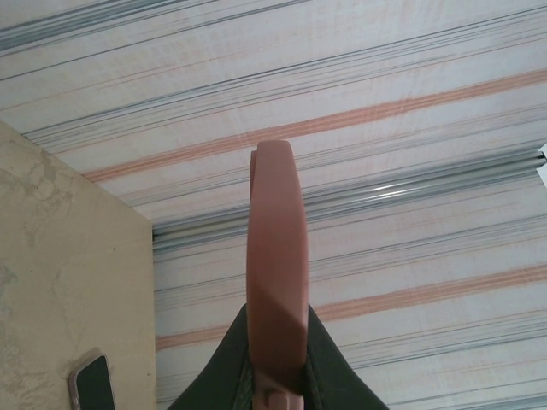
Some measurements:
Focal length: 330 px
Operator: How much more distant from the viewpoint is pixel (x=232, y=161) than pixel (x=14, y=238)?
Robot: approx. 20.9cm
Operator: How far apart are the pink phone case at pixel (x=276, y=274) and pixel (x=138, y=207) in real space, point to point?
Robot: approx. 72.2cm
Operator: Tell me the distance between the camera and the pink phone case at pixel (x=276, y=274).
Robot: approx. 6.4cm
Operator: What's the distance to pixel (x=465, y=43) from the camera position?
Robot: approx. 44.0cm
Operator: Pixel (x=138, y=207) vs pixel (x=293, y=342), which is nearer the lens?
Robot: pixel (x=293, y=342)
